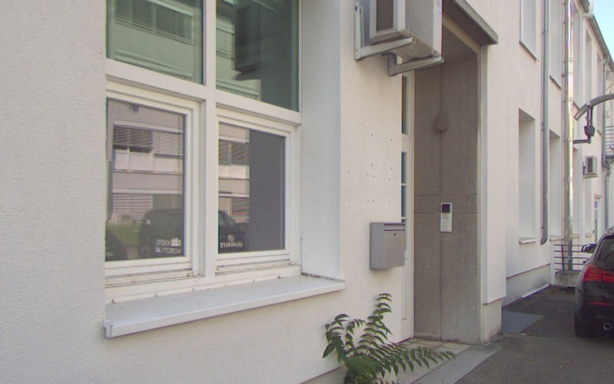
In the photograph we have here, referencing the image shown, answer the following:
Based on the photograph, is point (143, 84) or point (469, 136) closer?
point (143, 84)

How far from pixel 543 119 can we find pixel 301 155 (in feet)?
32.4

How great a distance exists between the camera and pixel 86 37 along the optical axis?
6.66 ft

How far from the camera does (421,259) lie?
6.36 m

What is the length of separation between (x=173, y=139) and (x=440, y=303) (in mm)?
4463

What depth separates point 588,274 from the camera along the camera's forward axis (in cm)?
628

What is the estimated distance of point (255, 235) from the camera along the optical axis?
3.91m

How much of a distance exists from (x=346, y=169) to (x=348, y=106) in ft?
1.36

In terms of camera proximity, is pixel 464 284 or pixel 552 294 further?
pixel 552 294

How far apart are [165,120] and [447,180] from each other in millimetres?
4240

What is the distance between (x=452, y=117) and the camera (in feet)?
20.4

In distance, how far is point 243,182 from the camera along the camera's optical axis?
3975 mm

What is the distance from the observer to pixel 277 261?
3.56m

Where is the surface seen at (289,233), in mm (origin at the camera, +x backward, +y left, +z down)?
(-3665, 129, 284)

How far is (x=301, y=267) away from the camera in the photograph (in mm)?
3622

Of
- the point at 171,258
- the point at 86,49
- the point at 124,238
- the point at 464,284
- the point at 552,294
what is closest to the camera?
the point at 86,49

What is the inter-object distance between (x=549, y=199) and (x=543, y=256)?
204 centimetres

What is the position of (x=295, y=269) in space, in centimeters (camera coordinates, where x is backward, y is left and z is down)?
(-361, 8, 52)

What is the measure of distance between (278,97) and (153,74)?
1.30 meters

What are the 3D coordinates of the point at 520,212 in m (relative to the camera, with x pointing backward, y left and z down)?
(-10.87, -4.46, 0.41)

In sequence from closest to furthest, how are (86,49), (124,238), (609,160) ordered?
(86,49) < (124,238) < (609,160)

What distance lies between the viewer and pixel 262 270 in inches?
132

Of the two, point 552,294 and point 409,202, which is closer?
point 409,202
